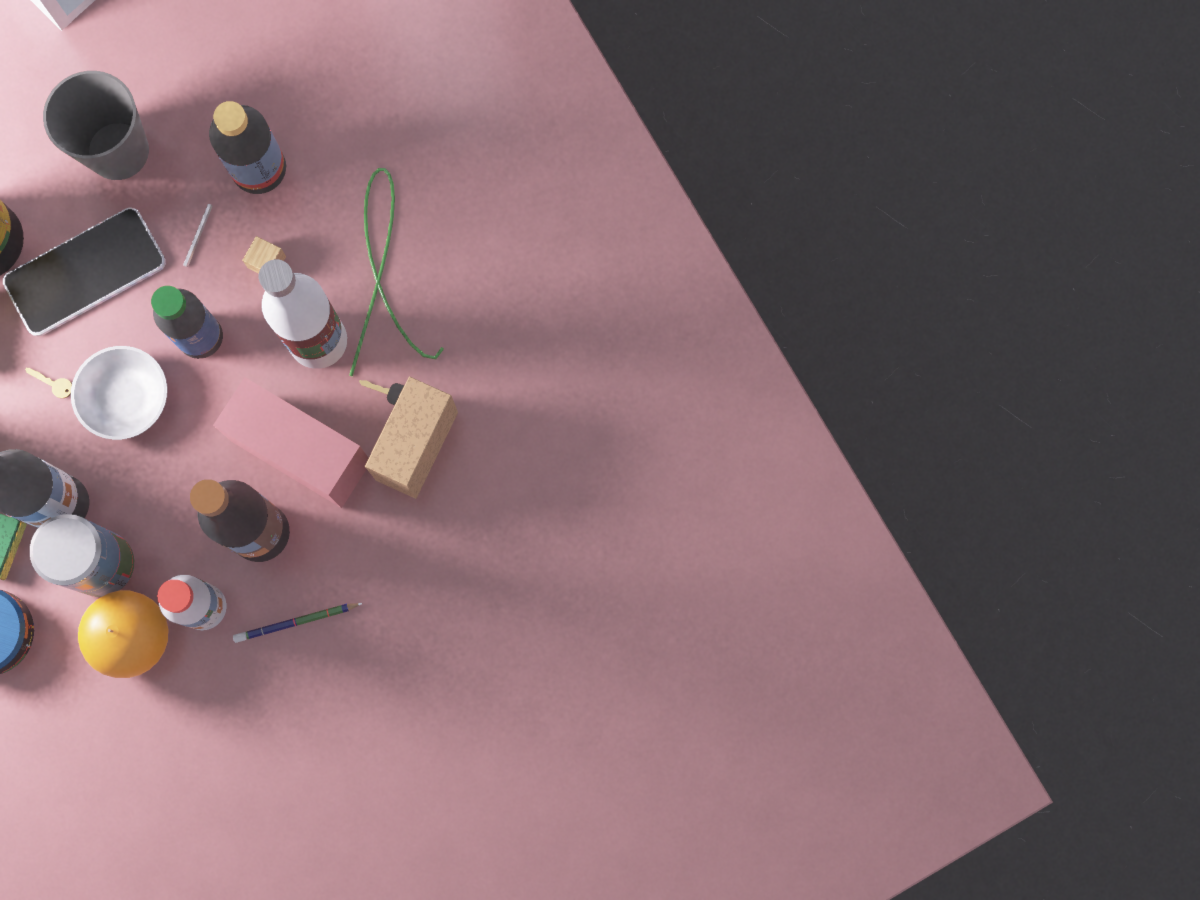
the bottle at pixel (240, 519) depth estimate: 4.9 feet
the box at pixel (412, 437) z distance from camera: 5.3 feet
